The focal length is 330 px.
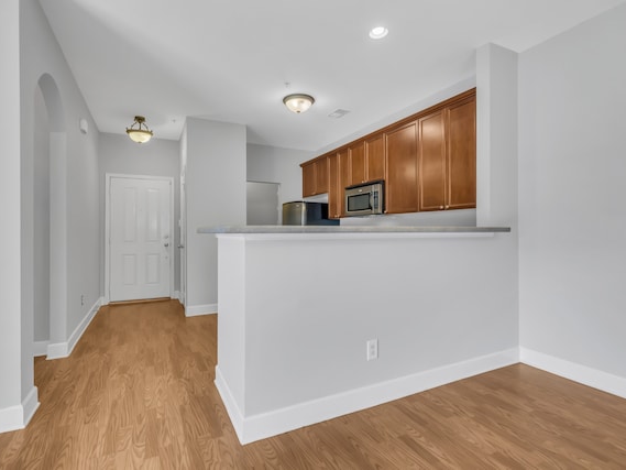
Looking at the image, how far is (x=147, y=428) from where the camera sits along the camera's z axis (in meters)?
1.73

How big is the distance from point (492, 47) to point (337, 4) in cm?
137

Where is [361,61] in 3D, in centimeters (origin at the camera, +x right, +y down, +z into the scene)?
(42, -153, 289)

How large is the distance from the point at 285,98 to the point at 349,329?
106 inches

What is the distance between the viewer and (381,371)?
2.03m

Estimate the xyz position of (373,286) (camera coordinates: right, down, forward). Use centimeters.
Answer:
(37, 32, 201)

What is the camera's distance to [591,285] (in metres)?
2.39

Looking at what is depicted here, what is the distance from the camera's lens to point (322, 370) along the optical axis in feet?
6.00

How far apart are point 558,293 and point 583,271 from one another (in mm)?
241

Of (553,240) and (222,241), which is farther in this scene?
(553,240)

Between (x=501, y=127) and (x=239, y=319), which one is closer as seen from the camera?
(x=239, y=319)

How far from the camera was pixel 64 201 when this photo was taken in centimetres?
277

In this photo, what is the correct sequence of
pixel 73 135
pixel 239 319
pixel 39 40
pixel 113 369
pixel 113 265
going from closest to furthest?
1. pixel 239 319
2. pixel 39 40
3. pixel 113 369
4. pixel 73 135
5. pixel 113 265

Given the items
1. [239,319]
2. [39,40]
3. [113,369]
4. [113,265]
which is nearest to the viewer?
[239,319]

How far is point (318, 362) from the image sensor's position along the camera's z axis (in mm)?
1815

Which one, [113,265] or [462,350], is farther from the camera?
[113,265]

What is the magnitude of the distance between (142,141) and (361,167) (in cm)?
286

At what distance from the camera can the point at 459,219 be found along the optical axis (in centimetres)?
352

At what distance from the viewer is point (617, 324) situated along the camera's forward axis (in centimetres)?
226

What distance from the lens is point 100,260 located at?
4.74m

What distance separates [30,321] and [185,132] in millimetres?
3075

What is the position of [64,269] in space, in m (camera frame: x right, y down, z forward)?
(-2.19, 0.30, 2.78)

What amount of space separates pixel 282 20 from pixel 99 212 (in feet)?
13.1
